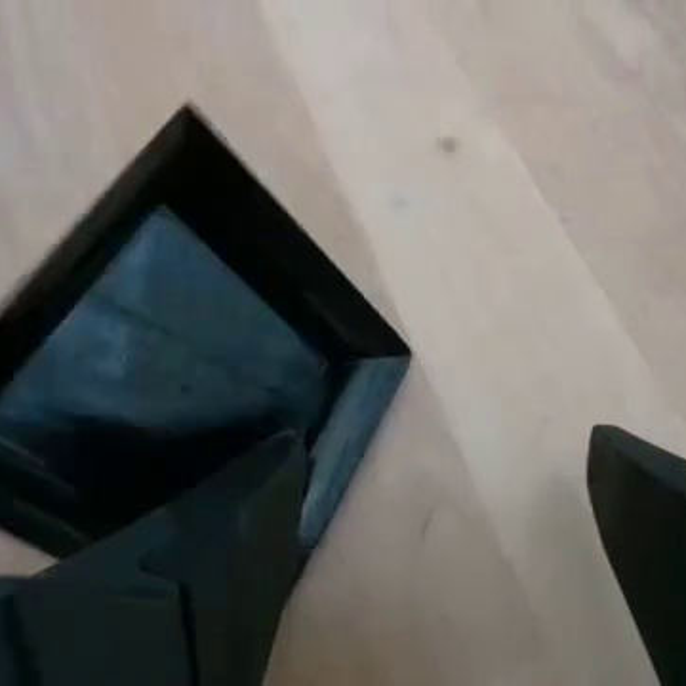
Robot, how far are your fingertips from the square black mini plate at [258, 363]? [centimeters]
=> 4.2 centimetres.
